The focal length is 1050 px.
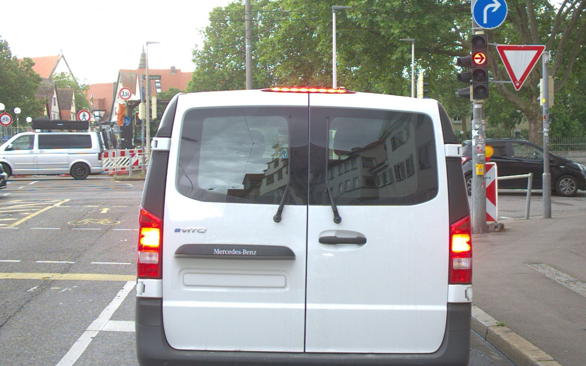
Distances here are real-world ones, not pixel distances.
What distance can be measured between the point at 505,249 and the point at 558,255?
3.45ft

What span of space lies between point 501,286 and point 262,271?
6258 millimetres

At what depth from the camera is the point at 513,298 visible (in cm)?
1027

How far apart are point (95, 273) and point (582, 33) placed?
4068cm

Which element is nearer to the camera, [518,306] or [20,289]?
[518,306]

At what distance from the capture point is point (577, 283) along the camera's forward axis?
12.0 meters

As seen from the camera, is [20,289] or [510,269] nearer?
[20,289]

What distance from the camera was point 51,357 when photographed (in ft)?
25.5

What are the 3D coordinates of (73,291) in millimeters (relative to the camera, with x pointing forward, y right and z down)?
(11099, -2316, 1136)

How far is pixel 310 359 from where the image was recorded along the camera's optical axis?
215 inches

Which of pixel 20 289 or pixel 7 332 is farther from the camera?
pixel 20 289

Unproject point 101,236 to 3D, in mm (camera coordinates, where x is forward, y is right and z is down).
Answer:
(16875, -3078, 851)

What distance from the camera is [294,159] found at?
5387 millimetres

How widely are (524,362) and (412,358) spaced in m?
2.40

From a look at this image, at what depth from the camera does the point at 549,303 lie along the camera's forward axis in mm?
10193

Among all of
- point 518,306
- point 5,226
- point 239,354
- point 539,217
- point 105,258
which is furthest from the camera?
point 539,217

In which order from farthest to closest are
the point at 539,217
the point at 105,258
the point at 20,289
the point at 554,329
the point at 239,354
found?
the point at 539,217 > the point at 105,258 > the point at 20,289 > the point at 554,329 > the point at 239,354

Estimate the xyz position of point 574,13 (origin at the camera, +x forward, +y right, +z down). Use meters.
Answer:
(48.86, 13.10, -7.85)

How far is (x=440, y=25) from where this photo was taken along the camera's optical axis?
42.8 metres

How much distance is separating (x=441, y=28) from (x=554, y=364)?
36.3 meters

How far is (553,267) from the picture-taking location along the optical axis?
1325 centimetres

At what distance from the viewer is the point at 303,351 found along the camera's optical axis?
5.44 meters

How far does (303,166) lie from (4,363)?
3317mm
